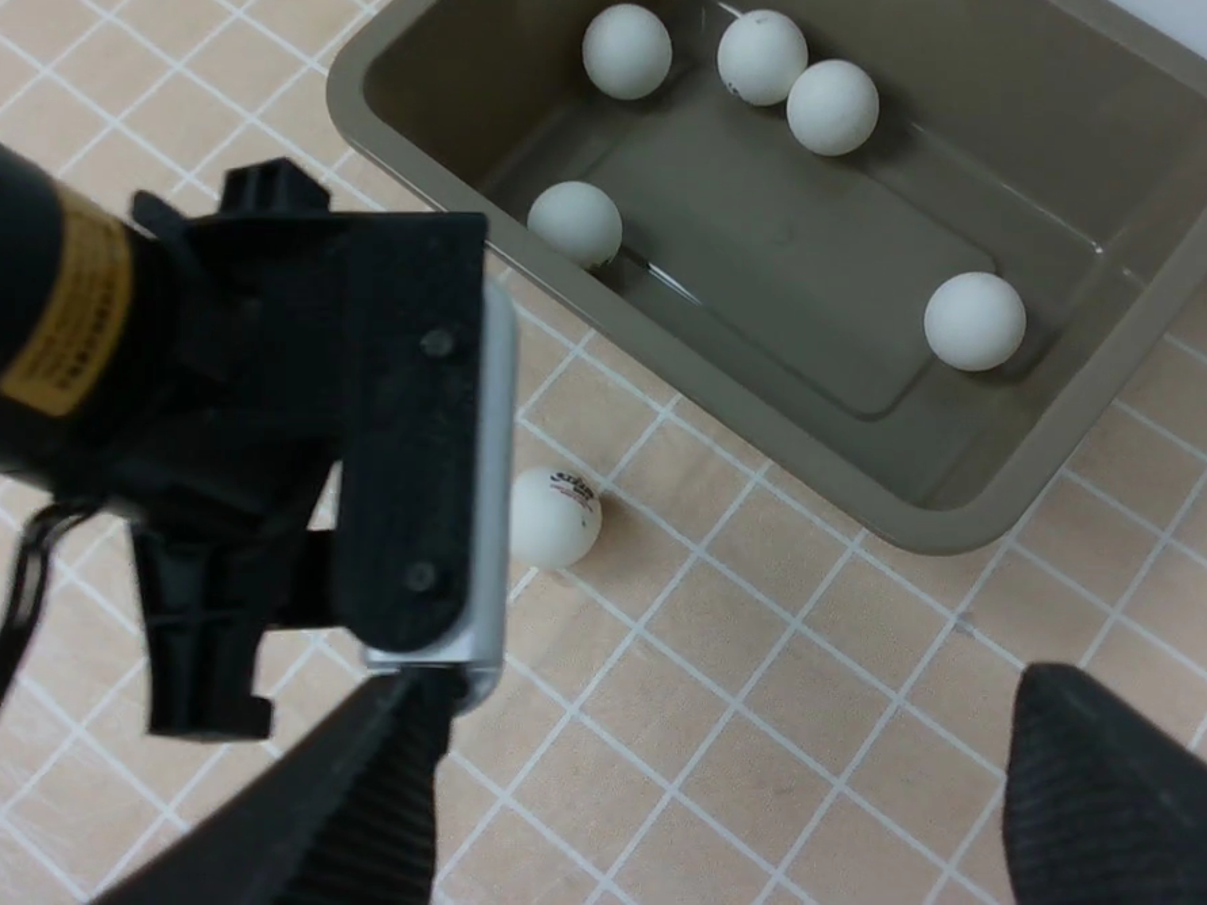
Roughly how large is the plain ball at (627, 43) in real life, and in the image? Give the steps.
Actual size ~ 4.1 cm
Endpoints: (627, 4), (627, 99)
Size in pixels = 99 - 4 = 95 px
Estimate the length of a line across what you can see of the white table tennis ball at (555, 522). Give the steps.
Actual size ~ 3.8 cm
Endpoints: (554, 568), (557, 469)
Size in pixels = sqrt((557 - 554)**2 + (568 - 469)**2) = 99 px
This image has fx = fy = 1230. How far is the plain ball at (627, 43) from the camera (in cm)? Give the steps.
Depth = focal length * actual size / size in pixels = 1230 * 4.1 / 95 = 53.1 cm
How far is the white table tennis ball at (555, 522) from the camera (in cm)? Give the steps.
Depth = focal length * actual size / size in pixels = 1230 * 3.8 / 99 = 47.2 cm
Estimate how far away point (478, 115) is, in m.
0.533
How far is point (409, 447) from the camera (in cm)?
23.2
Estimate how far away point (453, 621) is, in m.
0.222
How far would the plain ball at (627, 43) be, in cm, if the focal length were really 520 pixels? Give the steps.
Depth = focal length * actual size / size in pixels = 520 * 4.1 / 95 = 22.4 cm
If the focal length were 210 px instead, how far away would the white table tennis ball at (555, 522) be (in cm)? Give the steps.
Depth = focal length * actual size / size in pixels = 210 * 3.8 / 99 = 8.1 cm
